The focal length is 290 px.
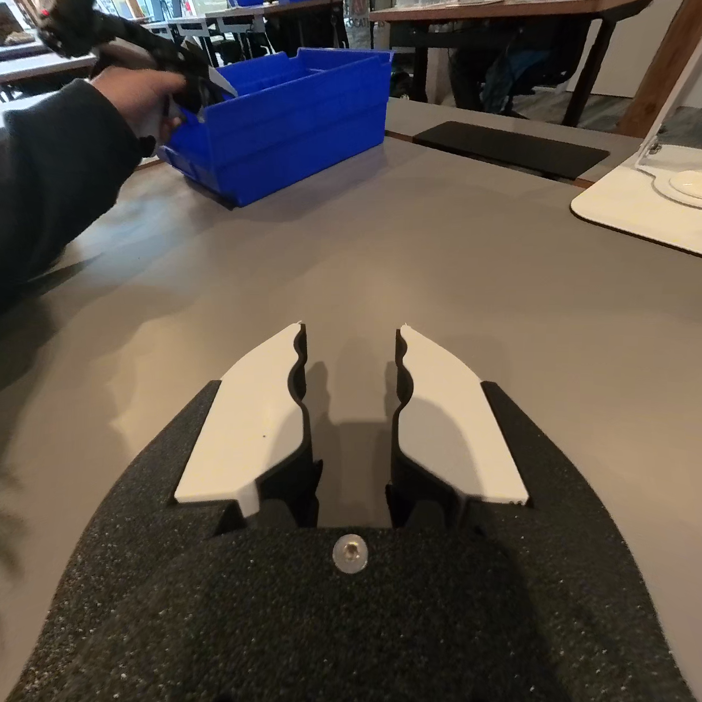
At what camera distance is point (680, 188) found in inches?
11.28

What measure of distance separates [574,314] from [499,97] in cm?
226.3

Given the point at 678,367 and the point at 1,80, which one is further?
the point at 1,80

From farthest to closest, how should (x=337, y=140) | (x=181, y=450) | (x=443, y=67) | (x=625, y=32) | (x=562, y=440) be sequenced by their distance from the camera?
(x=625, y=32), (x=443, y=67), (x=337, y=140), (x=562, y=440), (x=181, y=450)

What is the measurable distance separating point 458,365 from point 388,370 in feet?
0.332

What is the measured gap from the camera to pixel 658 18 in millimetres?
2259

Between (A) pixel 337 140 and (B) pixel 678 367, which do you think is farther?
(A) pixel 337 140

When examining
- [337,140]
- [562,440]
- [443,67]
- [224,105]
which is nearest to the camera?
[562,440]

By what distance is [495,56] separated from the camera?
1617 millimetres

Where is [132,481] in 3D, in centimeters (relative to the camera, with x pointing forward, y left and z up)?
(6.3, 4.7, -2.8)

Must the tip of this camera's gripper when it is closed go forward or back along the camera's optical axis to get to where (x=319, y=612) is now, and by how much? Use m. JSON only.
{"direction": "back", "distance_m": 0.101}

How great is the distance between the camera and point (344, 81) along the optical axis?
1.174ft

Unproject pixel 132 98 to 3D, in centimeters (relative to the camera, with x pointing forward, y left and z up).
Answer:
(29.9, 22.2, 25.7)

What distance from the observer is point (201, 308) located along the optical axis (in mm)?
258

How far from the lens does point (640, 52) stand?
241.0 centimetres

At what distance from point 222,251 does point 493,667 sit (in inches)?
13.70

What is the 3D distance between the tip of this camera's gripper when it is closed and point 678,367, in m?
0.206

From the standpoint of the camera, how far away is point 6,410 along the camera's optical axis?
20.7cm

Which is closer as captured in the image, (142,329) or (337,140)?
(142,329)

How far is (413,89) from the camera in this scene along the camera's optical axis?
2026 mm

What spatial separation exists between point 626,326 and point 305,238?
0.924 feet

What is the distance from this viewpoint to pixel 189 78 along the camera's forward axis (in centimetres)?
34.1

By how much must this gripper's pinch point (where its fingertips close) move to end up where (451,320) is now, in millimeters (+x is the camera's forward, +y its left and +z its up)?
(80, -76, 13)

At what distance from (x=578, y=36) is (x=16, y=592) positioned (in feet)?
8.964

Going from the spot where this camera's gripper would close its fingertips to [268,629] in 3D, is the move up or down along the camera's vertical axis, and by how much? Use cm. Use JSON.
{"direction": "down", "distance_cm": 4.8}

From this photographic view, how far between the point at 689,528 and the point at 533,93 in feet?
8.672

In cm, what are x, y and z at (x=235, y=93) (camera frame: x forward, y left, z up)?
(38.8, 15.2, 33.9)
